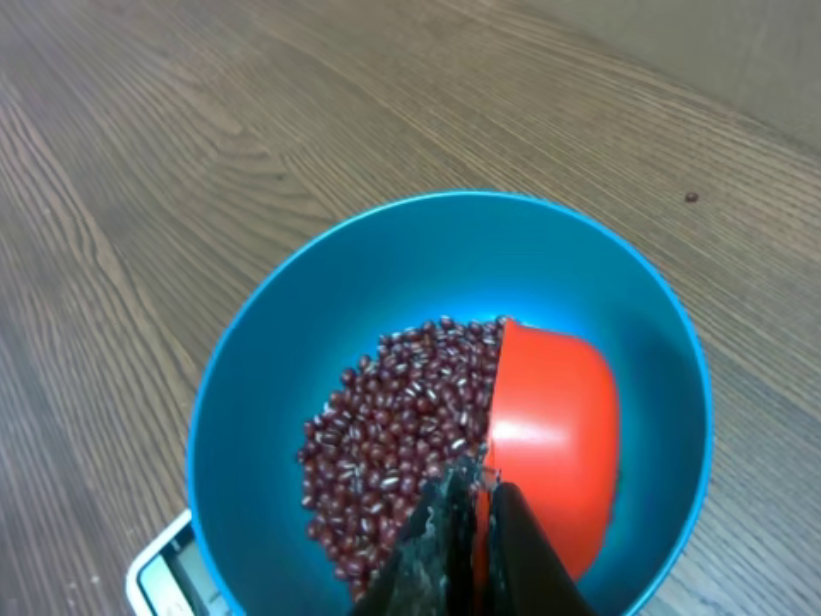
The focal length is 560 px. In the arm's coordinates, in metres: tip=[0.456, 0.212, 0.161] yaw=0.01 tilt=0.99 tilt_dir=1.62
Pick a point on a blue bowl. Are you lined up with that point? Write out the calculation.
Blue bowl: pixel (255, 394)
Going straight down, the gripper lands at: (513, 595)
Error right in the picture ≈ -0.092 m
Error up in the picture ≈ 0.060 m
Picture right, in the arm's axes = (cos(yaw), sin(yaw)) = (cos(0.01), sin(0.01)) = (1.000, 0.010)
Picture up, in the arm's axes = (-sin(yaw), cos(yaw)) = (-0.010, 1.000)
Move = error right × picture right + error up × picture up = -0.092 × (1.000, 0.010) + 0.060 × (-0.010, 1.000) = (-0.093, 0.059) m
Target = tip + move = (0.456, 0.212) + (-0.093, 0.059) = (0.363, 0.271) m
Length of the move = √((-0.093)² + 0.059²) = 0.110 m
Lined up (within 0.02 m)? 0.110 ≥ 0.02, so no
